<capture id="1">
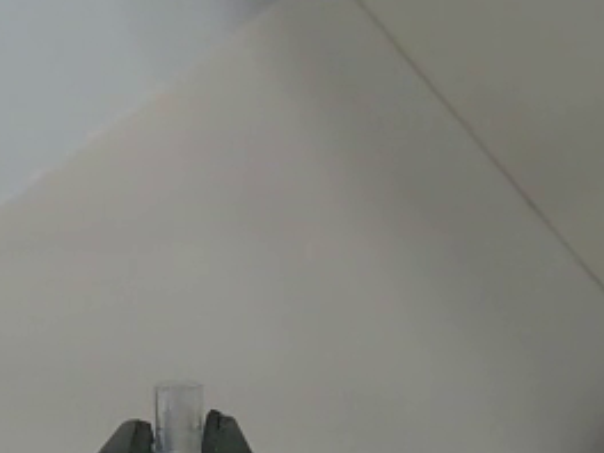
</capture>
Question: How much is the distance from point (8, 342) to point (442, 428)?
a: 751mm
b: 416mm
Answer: b

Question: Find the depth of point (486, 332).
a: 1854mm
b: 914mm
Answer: b

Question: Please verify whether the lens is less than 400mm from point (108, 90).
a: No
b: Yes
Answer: a

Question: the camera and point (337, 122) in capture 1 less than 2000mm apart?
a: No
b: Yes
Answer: b

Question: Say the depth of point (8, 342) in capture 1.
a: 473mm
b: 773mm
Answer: b

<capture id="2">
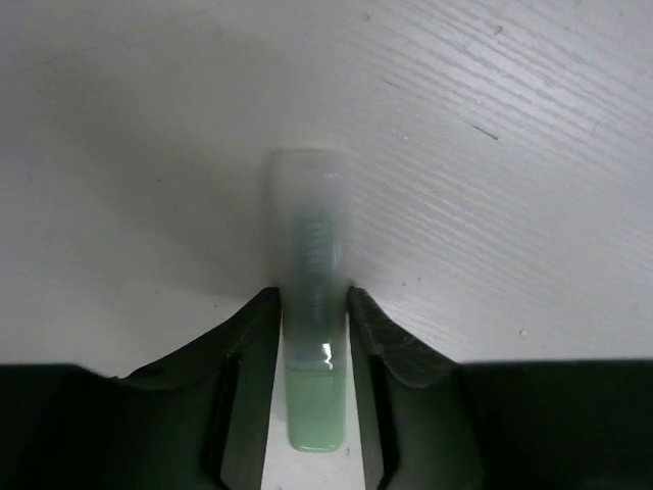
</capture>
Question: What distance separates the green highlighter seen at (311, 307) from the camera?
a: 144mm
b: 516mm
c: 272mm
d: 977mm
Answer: a

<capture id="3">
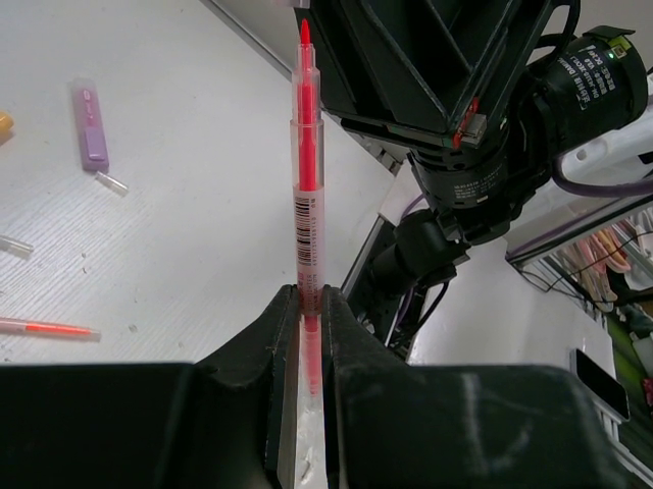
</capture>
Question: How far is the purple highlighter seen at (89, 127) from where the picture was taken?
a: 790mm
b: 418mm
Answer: b

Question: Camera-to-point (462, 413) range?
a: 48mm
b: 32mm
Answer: b

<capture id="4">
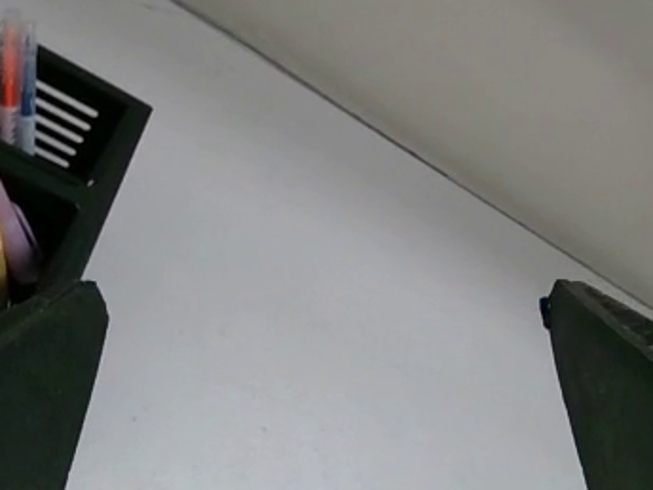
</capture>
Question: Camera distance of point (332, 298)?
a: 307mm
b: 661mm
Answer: b

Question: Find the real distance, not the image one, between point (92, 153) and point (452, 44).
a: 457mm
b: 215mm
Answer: a

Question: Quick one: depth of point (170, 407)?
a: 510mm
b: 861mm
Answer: a

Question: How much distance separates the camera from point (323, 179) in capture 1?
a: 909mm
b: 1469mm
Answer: a

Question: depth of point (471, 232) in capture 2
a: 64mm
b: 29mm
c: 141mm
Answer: c

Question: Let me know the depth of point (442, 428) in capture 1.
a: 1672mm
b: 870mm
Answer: b

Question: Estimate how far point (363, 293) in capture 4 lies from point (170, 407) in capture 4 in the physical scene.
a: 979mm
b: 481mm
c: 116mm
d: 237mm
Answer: d

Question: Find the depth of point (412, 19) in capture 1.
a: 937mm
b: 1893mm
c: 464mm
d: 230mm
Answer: a

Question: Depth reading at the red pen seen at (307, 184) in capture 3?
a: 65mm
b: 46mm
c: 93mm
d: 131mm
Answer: d

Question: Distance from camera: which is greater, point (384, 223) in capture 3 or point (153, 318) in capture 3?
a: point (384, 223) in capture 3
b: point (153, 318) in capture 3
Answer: a

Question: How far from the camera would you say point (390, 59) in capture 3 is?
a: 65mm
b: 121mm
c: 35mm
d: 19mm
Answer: b

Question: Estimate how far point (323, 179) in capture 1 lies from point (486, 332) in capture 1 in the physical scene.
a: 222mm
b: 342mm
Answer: a

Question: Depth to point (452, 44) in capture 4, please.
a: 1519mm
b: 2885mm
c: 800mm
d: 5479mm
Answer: c

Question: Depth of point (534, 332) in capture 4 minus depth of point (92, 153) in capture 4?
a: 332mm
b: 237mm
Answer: a

